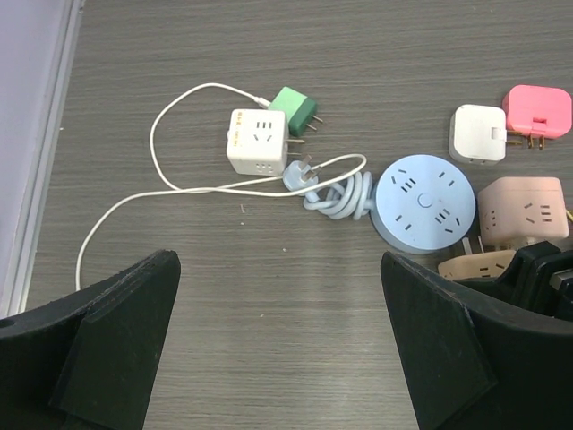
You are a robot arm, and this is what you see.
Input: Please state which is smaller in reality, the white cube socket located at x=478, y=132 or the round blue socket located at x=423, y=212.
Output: the white cube socket
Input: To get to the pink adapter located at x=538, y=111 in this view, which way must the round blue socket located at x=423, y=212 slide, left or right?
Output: right
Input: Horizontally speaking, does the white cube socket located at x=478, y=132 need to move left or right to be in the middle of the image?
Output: left
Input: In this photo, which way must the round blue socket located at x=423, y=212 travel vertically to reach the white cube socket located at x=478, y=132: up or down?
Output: up
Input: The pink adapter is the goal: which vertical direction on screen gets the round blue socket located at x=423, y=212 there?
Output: up
